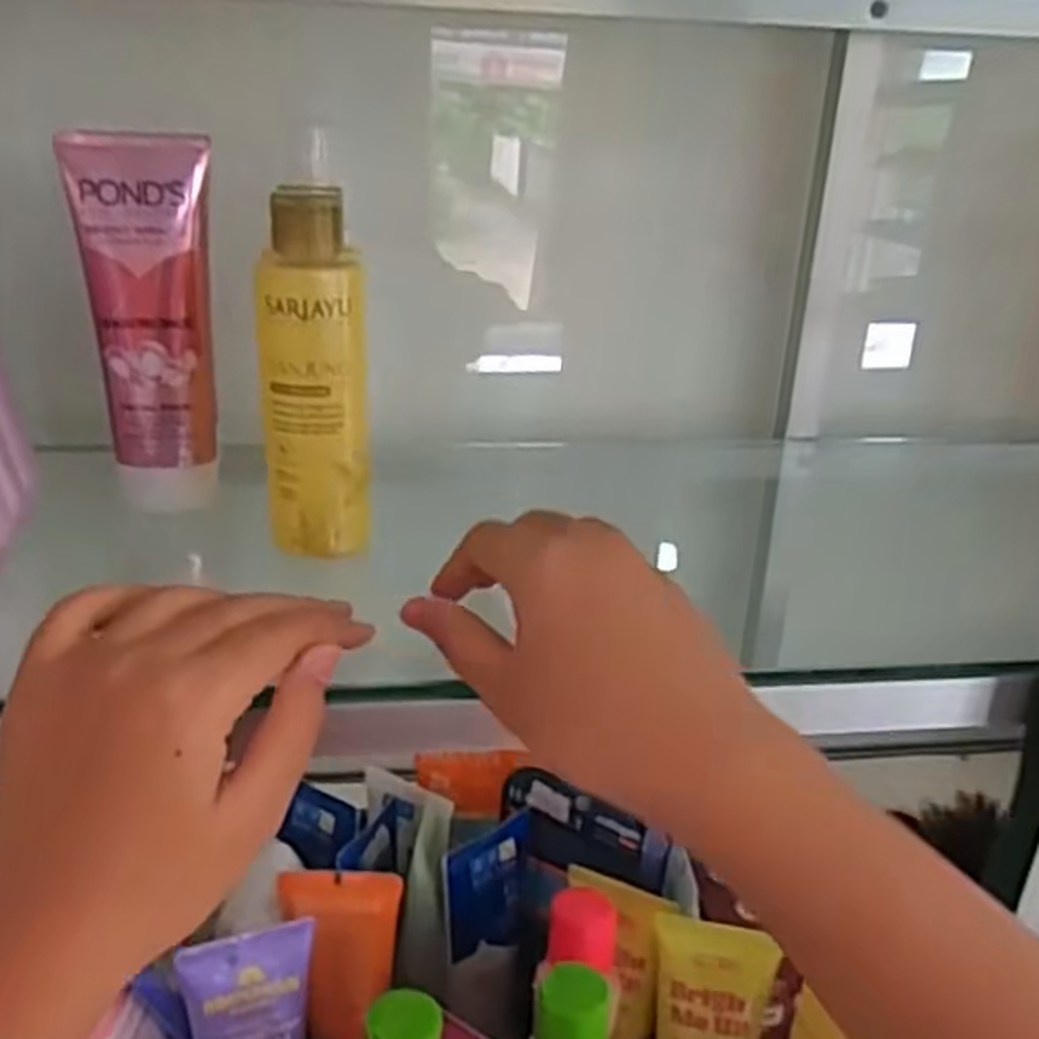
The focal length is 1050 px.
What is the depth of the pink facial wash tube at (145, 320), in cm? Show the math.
Edges: (130, 134), (142, 509)
Actual size ≈ 16.6 cm
Apparent size = √((142 - 130)² + (509 - 134)²) = 375 px
Depth = focal length × actual size / apparent size = 1050 × 16.6 / 375 = 46.5 cm
